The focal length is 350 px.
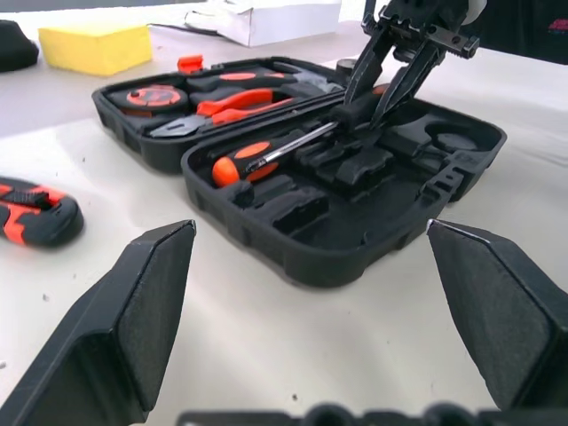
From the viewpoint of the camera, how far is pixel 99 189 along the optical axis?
0.236m

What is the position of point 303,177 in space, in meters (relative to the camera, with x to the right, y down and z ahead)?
(0.014, -0.026, 0.247)

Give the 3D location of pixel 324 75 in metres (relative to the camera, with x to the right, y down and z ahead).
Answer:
(0.048, -0.159, 0.400)

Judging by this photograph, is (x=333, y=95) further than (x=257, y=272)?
Yes

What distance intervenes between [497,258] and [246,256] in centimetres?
13.6

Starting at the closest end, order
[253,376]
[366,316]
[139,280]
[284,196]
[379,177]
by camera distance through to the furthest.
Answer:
[139,280] < [253,376] < [366,316] < [284,196] < [379,177]

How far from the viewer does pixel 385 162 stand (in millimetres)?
247

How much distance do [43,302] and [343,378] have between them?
0.140 meters

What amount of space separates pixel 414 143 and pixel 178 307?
0.763 ft

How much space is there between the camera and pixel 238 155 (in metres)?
0.230

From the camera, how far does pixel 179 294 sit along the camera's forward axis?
3.54 inches

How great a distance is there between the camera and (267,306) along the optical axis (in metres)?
0.164

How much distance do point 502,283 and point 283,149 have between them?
7.54 inches

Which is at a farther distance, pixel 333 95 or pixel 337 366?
pixel 333 95

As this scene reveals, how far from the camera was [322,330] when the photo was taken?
0.155m

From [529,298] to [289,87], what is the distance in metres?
0.334

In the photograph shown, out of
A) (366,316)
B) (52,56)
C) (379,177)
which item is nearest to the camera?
(366,316)

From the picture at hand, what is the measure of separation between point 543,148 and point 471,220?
0.170 metres

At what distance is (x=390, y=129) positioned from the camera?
284 mm

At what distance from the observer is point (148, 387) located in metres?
0.069

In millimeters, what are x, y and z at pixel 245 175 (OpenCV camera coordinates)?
(-24, -25, 226)

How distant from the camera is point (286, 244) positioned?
0.541 ft

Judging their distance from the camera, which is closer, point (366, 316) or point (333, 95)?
point (366, 316)
